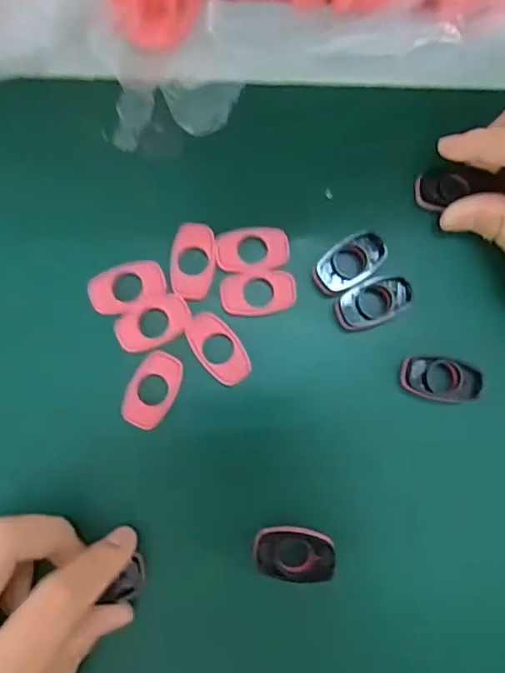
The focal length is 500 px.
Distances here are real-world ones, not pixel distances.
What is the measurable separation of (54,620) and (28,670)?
1.4 centimetres

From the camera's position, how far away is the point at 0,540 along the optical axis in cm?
17.2

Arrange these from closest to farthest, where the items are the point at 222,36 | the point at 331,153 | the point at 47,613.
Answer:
1. the point at 47,613
2. the point at 222,36
3. the point at 331,153

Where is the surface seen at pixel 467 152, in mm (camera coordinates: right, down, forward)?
(89, -76, 205)

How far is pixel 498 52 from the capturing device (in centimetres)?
23.0

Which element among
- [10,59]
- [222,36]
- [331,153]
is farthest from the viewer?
[331,153]

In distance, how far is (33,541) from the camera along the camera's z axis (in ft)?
0.59

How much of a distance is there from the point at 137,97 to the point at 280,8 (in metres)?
0.07

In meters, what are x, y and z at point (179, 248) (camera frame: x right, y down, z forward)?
(-0.032, -0.038, 0.216)

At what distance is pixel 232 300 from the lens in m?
0.21

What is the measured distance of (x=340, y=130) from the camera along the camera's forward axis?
0.783ft

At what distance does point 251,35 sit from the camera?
211 millimetres

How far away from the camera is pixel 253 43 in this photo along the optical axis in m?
0.21

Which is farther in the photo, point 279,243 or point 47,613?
point 279,243

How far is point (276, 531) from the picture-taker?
8.17 inches

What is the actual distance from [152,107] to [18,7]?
2.45 inches

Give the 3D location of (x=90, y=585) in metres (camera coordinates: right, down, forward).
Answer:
(-0.057, 0.087, 0.174)

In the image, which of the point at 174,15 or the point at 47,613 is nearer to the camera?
the point at 47,613

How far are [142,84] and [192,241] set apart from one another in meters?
0.07

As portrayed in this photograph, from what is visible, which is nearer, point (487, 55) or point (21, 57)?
point (21, 57)

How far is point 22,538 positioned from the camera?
0.18 meters

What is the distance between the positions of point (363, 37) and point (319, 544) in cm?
21.7
